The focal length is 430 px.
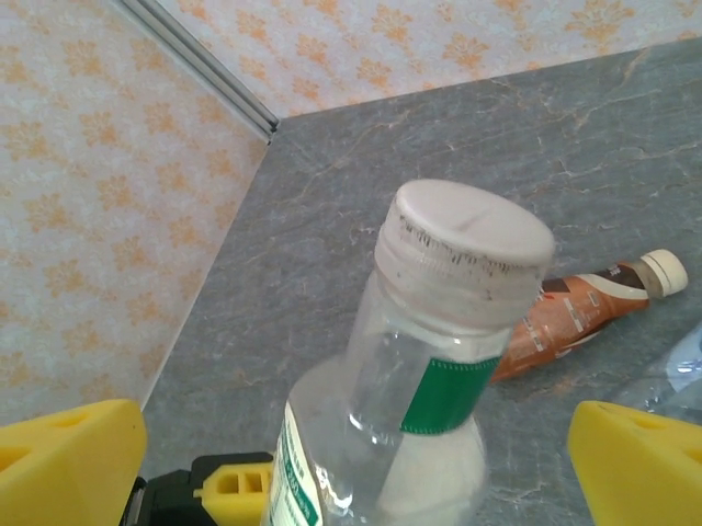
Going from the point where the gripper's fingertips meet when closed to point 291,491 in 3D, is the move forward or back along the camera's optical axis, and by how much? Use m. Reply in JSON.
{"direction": "forward", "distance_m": 0.044}

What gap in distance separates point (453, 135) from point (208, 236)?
0.47 meters

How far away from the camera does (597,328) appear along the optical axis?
30.6 centimetres

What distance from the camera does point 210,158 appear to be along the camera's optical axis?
75.7 centimetres

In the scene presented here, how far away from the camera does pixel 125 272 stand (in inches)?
26.32

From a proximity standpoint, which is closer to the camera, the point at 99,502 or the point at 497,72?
the point at 99,502

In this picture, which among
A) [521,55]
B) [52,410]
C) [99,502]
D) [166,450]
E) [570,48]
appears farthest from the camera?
[52,410]

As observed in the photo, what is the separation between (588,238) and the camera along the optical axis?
366 mm

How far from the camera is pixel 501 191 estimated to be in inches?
17.26

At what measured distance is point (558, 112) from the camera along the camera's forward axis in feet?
1.44

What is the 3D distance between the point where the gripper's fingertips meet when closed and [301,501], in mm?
59

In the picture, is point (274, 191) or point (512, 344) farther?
point (274, 191)

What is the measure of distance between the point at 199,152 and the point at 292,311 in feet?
1.23

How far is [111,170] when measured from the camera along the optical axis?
2.092 feet

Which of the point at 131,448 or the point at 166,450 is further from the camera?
the point at 166,450

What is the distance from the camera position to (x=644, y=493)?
7.1cm

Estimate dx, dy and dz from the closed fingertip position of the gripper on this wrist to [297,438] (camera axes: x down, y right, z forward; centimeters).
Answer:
(2.1, -1.8, 4.1)

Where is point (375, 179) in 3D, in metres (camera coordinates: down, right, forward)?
(-0.104, 0.026, 0.557)

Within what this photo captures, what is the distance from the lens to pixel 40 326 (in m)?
0.59

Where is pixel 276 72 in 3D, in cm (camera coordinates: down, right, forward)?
(-30.1, -12.6, 68.8)

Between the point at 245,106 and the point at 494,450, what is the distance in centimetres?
68.4

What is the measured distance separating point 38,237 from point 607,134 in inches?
27.44

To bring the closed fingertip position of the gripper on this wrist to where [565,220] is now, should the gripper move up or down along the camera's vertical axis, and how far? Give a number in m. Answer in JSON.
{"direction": "up", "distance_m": 0.070}

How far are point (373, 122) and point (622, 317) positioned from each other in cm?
41.6

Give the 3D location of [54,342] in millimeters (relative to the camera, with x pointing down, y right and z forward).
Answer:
(118, -428, 604)

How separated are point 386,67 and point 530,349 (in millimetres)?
438

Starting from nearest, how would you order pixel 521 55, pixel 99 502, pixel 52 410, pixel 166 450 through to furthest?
pixel 99 502
pixel 521 55
pixel 166 450
pixel 52 410
